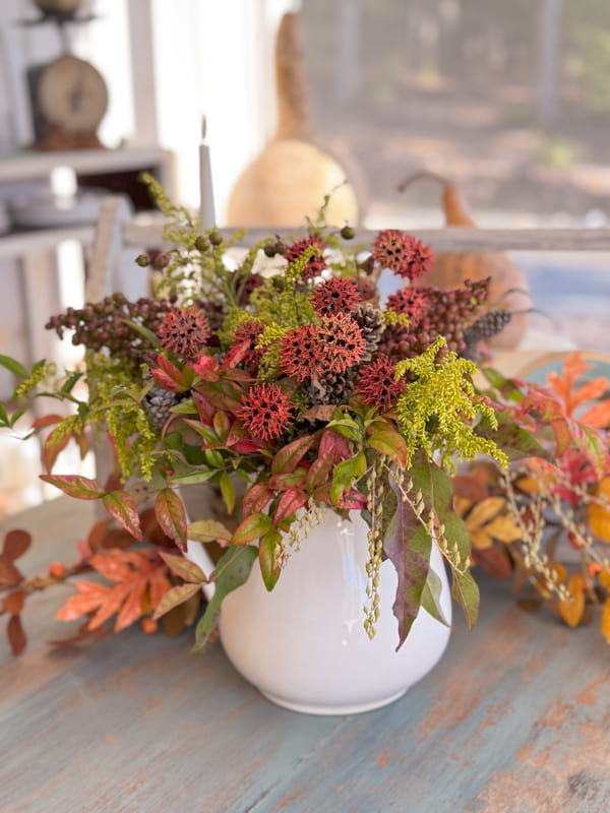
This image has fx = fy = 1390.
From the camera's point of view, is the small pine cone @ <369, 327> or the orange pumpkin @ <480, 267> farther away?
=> The orange pumpkin
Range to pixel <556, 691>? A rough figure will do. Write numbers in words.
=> One hundred twenty-one centimetres
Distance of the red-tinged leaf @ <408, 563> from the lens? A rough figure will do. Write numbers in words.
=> One hundred four centimetres
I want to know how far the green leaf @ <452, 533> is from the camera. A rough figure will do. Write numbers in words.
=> One hundred five centimetres
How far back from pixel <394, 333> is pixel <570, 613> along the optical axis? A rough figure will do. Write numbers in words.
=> Nineteen centimetres
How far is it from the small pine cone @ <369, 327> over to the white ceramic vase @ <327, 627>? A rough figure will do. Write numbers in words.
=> Twenty-five centimetres
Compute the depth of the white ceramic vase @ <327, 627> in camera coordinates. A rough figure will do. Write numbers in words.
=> One hundred twelve centimetres
